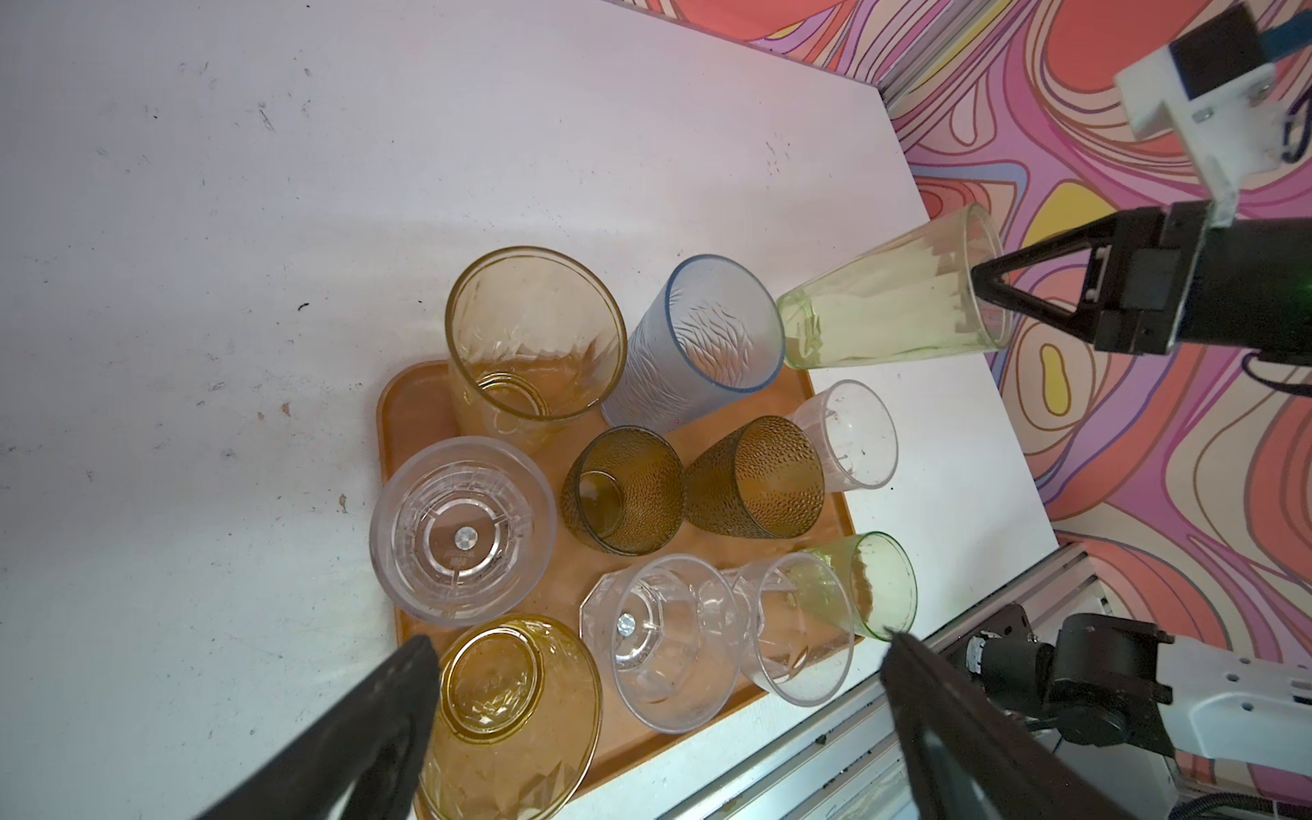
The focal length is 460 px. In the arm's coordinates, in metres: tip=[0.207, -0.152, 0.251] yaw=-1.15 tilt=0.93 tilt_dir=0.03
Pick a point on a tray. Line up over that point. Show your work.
Tray: pixel (417, 417)
Where the gripper would land: (511, 625)
Error right in the picture ≈ -0.058 m
Error up in the picture ≈ 0.117 m
Picture right, in the arm's axes = (cos(yaw), sin(yaw)) = (cos(-1.15), sin(-1.15)) = (0.408, -0.913)
Picture up, in the arm's axes = (-sin(yaw), cos(yaw)) = (0.913, 0.408)
Move = error right * picture right + error up * picture up = -0.058 * (0.408, -0.913) + 0.117 * (0.913, 0.408) = (0.083, 0.101) m
Target = tip + move = (0.207, -0.152) + (0.083, 0.101) = (0.290, -0.051) m
Distance to move = sqrt(0.083^2 + 0.101^2) = 0.131 m
Already lined up (within 0.02 m)? 0.131 >= 0.02, so no
